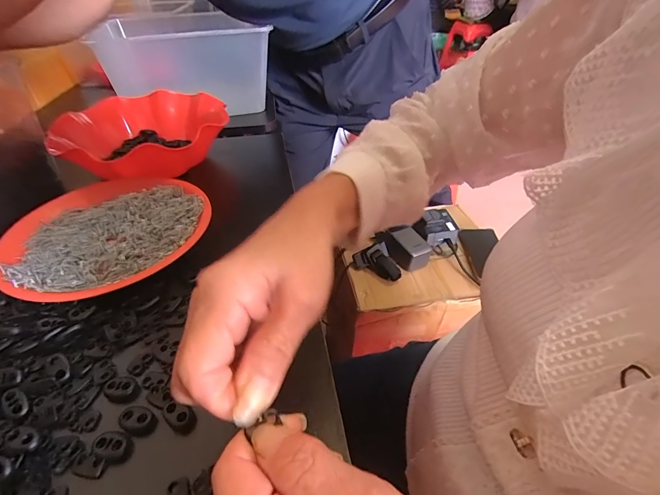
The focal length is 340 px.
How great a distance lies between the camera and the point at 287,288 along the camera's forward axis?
169 millimetres

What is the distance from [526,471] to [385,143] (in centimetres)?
24.8

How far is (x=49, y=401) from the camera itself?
0.22 m

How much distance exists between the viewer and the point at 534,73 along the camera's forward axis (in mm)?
238

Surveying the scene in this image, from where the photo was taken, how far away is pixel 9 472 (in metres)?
0.18

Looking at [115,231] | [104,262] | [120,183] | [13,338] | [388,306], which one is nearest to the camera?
[13,338]

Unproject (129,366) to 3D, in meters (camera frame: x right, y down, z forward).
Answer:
(-0.148, 0.088, 0.242)

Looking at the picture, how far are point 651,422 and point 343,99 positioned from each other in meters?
0.70

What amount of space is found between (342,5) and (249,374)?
63.4 centimetres

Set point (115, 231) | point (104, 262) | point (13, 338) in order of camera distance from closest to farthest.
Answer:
point (13, 338) → point (104, 262) → point (115, 231)

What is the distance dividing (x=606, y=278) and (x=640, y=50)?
110mm

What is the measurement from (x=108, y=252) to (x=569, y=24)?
1.333 ft

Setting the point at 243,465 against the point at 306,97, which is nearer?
the point at 243,465

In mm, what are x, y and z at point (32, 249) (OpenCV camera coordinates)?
(-296, 2, 321)

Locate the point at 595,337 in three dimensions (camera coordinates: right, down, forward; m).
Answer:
(0.114, 0.039, 0.153)

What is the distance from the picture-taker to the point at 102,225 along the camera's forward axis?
35.3 centimetres

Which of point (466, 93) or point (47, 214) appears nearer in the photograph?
point (466, 93)

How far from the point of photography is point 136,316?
270mm

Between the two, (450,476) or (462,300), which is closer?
(450,476)

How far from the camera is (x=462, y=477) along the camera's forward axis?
25.9cm

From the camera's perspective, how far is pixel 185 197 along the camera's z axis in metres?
0.38

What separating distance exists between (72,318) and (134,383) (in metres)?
0.08

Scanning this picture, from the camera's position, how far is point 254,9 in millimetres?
572
